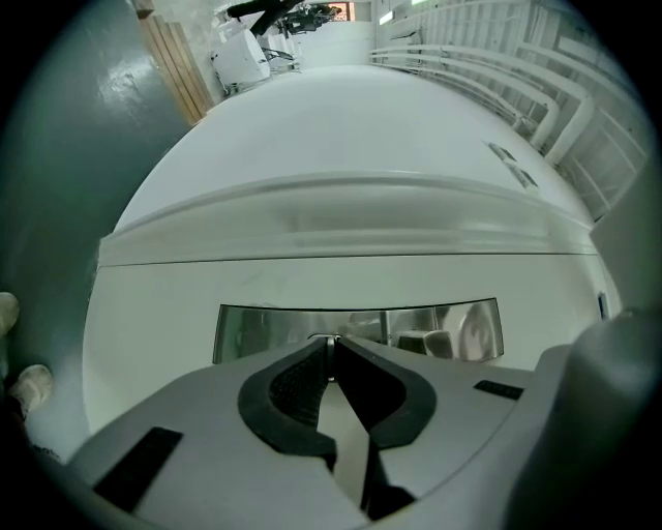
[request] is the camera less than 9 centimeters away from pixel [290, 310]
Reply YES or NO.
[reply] NO
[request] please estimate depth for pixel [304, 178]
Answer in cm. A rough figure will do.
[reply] About 19 centimeters from the camera.
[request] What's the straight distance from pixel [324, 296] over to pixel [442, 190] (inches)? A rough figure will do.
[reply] Around 8 inches.
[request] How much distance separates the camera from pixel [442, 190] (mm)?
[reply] I'd say 172 millimeters.
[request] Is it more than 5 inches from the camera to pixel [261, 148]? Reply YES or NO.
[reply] YES
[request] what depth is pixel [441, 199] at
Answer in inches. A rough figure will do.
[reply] Its depth is about 7 inches.
